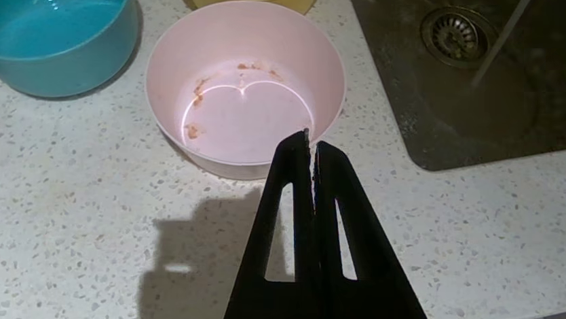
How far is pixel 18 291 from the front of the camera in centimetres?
25.0

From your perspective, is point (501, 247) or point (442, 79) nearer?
point (501, 247)

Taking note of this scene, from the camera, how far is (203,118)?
303mm

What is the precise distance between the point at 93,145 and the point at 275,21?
147mm

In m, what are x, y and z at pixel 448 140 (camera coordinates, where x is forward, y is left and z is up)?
(0.595, -0.219, 0.025)

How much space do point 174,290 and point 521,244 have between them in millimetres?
220

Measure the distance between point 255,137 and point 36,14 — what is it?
195 mm

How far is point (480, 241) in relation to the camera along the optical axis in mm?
286

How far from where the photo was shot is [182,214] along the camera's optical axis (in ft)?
0.907

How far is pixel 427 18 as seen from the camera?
26.87 inches

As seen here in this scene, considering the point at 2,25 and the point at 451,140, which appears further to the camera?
the point at 451,140

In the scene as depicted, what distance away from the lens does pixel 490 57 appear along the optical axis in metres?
0.659

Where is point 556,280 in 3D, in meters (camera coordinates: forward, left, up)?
(0.280, -0.171, -0.076)

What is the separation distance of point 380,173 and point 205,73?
0.459 ft

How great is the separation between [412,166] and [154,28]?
21.6cm

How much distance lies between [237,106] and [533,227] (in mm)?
211

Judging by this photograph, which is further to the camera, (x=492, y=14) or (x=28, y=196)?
(x=492, y=14)

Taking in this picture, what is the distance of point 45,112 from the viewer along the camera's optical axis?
30.0cm

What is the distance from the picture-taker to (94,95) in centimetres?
30.8

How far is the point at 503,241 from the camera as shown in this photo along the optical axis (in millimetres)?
287

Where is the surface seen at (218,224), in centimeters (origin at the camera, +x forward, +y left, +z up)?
(27.5, 4.1, -4.1)
